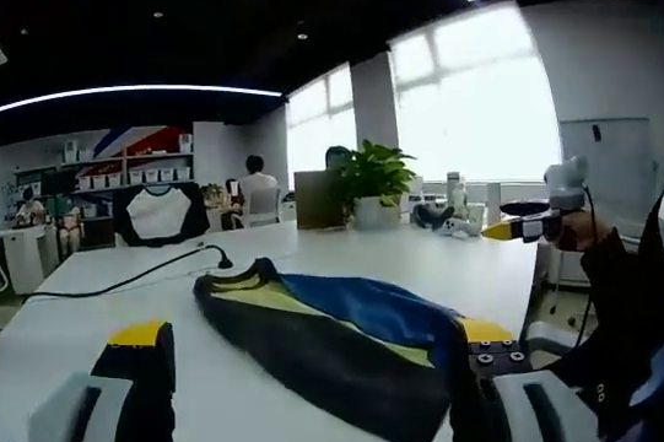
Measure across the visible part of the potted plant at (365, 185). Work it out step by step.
True size: about 28.3 cm
Endpoints: (337, 177), (401, 195)
Size in pixels = sqrt((401 - 337)^2 + (195 - 177)^2) = 66 px
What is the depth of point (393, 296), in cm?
36.4
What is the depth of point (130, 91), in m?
3.260
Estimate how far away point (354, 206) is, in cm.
110.3
